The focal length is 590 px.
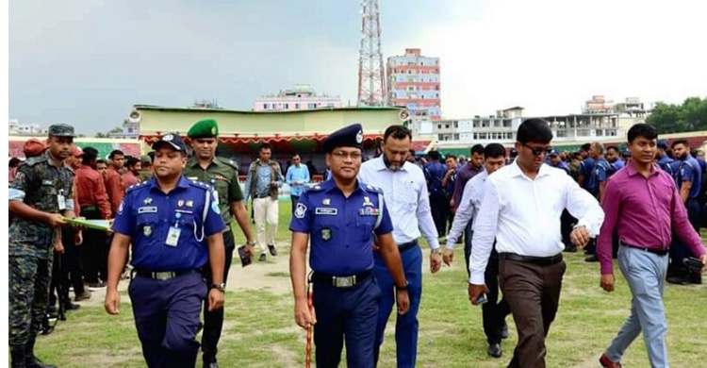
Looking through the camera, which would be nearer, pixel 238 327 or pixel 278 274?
pixel 238 327

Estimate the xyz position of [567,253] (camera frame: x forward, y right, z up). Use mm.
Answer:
(11273, 4077, -1323)

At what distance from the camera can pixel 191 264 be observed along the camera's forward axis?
378 cm

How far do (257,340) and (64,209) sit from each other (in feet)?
7.16

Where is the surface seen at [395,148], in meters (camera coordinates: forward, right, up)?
(4.56, 0.32, 0.27)

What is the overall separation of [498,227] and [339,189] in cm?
119

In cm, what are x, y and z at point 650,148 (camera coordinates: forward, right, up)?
(438, 221, 26)

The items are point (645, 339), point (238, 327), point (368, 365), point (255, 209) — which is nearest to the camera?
point (368, 365)

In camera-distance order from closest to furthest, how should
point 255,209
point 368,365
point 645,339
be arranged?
1. point 368,365
2. point 645,339
3. point 255,209

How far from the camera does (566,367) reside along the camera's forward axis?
16.2ft

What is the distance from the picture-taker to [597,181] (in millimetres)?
11305

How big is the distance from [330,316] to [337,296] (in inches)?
5.4

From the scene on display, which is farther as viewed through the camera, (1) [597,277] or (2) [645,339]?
(1) [597,277]

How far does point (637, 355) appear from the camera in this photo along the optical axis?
5.20 m

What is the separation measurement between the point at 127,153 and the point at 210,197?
95.8ft

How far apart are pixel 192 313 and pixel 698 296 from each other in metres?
6.54

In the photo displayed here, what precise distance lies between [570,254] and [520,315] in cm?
794

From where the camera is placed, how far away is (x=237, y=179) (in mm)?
5375

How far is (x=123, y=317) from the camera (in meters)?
6.85

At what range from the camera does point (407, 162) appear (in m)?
4.80

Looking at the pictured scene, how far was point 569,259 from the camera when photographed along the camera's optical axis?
10586mm

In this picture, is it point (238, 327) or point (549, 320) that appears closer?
point (549, 320)

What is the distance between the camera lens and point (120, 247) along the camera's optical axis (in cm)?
380
